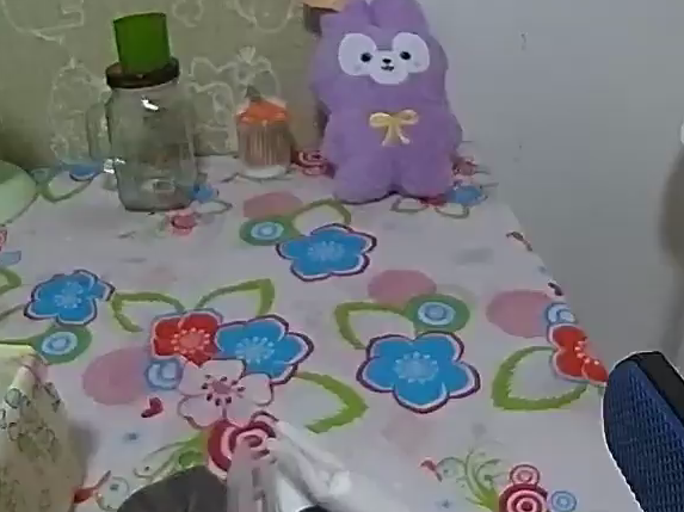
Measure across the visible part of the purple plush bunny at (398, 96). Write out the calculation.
True span ~ 12.3 cm
Opposite edges: (324, 108), (445, 89)
Apparent span = sqrt((445 - 324)**2 + (108 - 89)**2) = 122 px
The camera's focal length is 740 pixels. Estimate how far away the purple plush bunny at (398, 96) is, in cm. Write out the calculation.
Depth = focal length * true span / apparent span = 740 * 12.3 / 122 = 74.6 cm
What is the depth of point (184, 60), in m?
0.81
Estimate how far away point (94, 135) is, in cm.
83.9
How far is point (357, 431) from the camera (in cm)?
42.1
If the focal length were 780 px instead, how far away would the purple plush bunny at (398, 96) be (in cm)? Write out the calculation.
Depth = focal length * true span / apparent span = 780 * 12.3 / 122 = 78.6 cm
